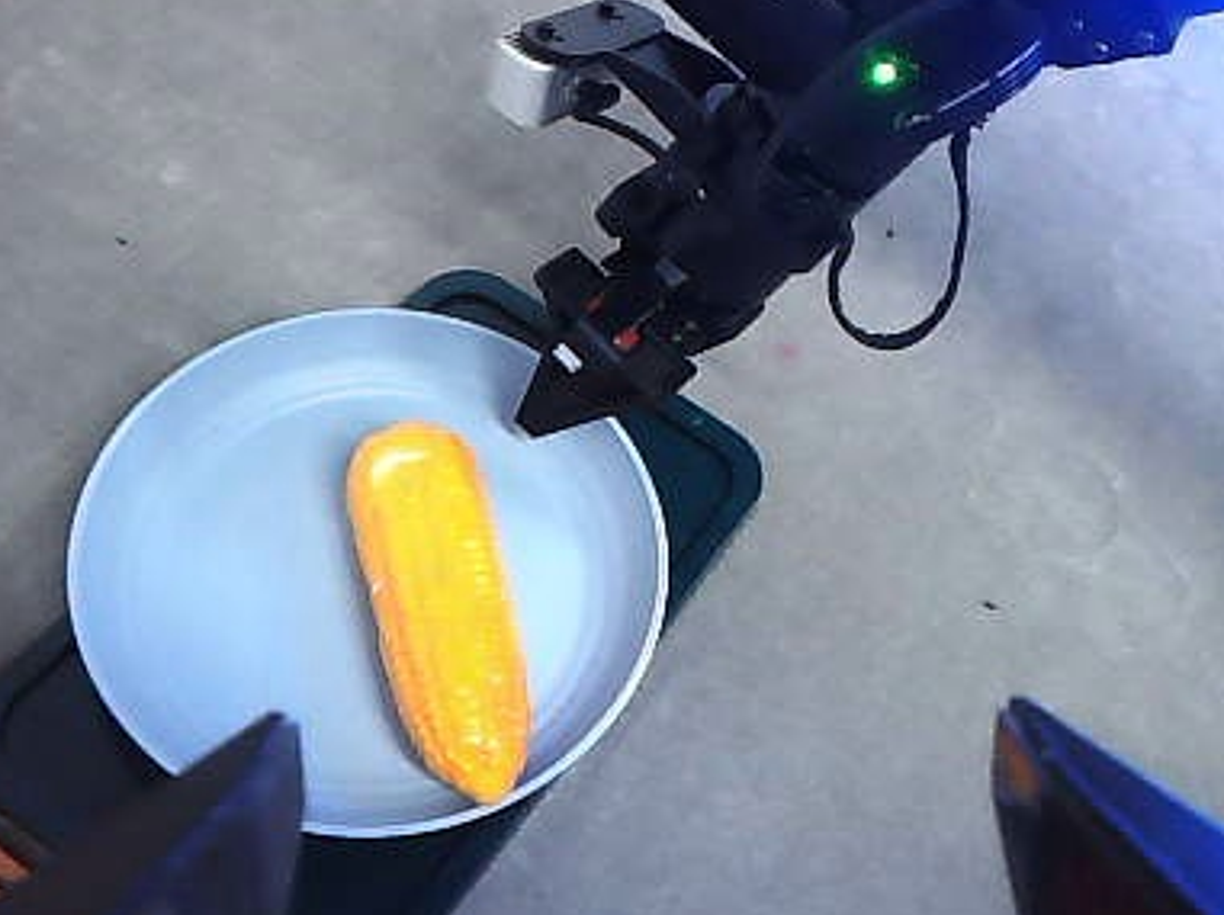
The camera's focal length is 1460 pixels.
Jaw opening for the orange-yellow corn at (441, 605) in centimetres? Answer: 4.7 cm
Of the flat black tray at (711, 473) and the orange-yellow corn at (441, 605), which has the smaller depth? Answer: The orange-yellow corn
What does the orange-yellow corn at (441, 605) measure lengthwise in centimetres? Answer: 13.5 cm
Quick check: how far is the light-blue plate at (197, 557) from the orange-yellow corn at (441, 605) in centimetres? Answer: 10.1 cm
